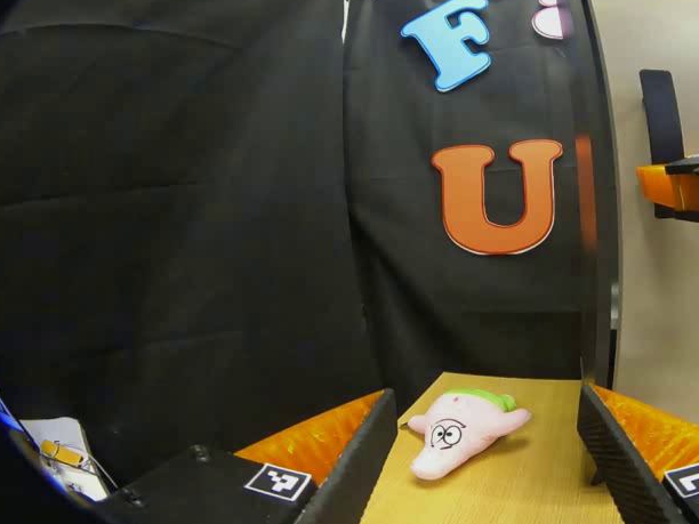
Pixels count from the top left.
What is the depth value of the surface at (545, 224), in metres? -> about 0.69 metres
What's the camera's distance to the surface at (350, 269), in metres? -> about 0.94 metres
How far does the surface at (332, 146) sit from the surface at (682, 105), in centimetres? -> about 79 centimetres
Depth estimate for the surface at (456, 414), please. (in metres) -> about 0.53 metres
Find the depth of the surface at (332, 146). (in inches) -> about 35 inches
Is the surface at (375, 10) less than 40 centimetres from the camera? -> no
